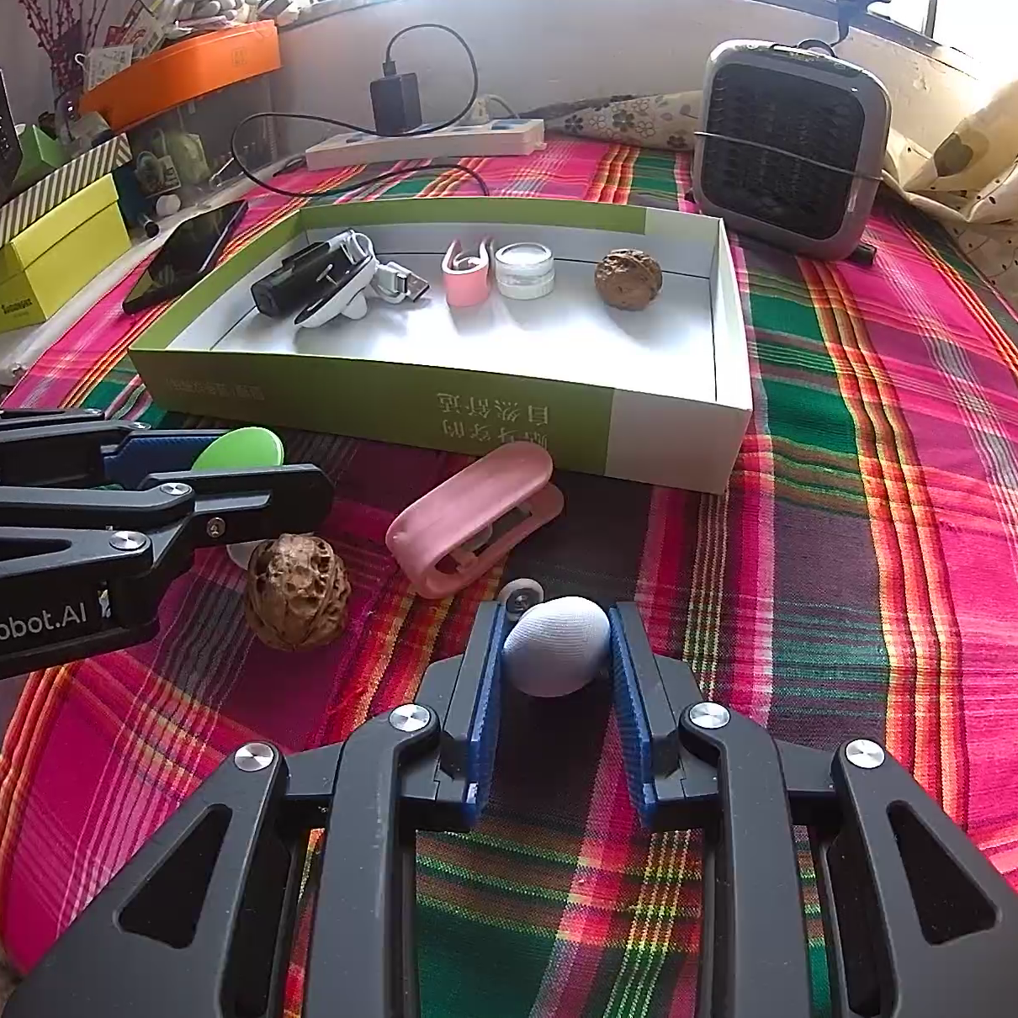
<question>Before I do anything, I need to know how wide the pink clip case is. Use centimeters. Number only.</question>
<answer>2.6</answer>
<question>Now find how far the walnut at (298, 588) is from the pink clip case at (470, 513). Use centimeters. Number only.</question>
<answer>4.7</answer>
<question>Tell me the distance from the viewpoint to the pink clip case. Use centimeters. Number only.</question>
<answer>12.6</answer>
